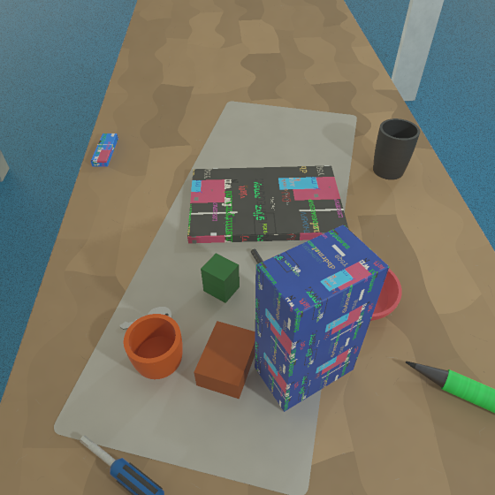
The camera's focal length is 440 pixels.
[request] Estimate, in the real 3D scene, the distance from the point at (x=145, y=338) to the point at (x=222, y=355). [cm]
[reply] 8.1 cm
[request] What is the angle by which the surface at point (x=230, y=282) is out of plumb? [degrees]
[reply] 1°
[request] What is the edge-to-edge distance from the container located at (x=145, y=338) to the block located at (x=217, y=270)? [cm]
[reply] 6.1 cm
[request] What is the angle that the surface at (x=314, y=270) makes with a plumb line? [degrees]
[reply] 90°
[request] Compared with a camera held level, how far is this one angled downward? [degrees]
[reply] 47°
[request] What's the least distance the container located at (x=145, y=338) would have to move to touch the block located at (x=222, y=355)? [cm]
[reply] 2.0 cm
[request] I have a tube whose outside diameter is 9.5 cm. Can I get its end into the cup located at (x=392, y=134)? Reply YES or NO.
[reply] NO
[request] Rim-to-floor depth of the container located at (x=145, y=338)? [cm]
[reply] 2.9 cm
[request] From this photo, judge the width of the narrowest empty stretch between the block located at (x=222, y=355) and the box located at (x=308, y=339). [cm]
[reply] 0.4 cm
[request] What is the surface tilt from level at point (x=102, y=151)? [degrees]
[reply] 0°
